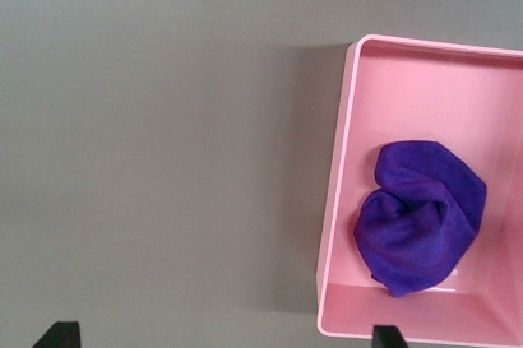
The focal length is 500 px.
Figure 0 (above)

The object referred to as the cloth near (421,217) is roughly 19.6 cm long.
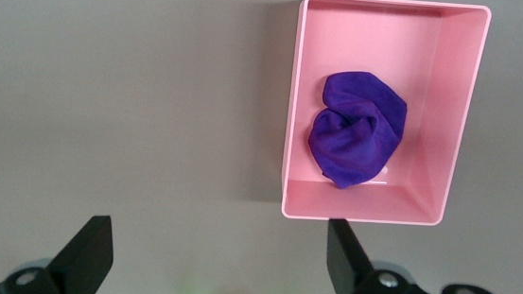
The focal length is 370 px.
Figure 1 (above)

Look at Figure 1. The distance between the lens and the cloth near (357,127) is 55.4 cm.
